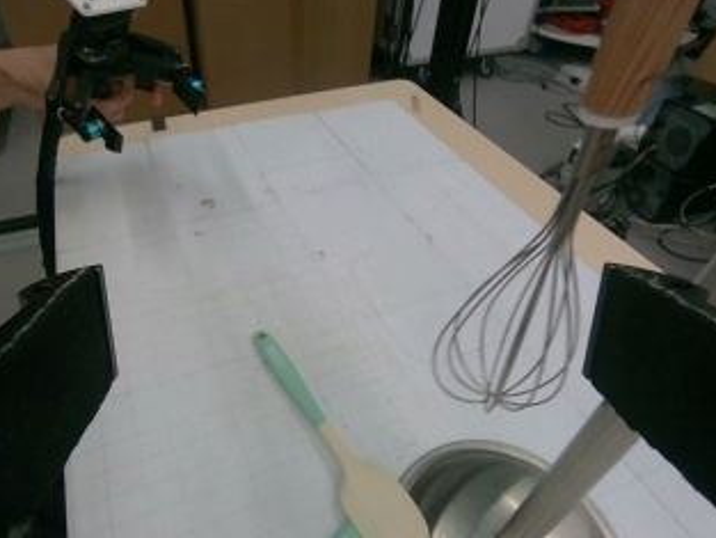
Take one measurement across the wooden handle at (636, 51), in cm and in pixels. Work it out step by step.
Physical size ≈ 1.8 cm
Endpoints: (604, 37), (666, 65)
Size in pixels = √((666 − 604)² + (65 − 37)²) = 68 px
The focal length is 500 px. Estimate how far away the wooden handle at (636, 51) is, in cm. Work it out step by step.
Distance = focal length × physical size ÷ size in pixels = 500 × 1.8 ÷ 68 = 13.2 cm
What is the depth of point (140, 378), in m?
0.403
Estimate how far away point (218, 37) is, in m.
1.852
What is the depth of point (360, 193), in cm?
59.4
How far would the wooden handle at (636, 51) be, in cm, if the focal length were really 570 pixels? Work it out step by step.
Distance = focal length × physical size ÷ size in pixels = 570 × 1.8 ÷ 68 = 15.1 cm
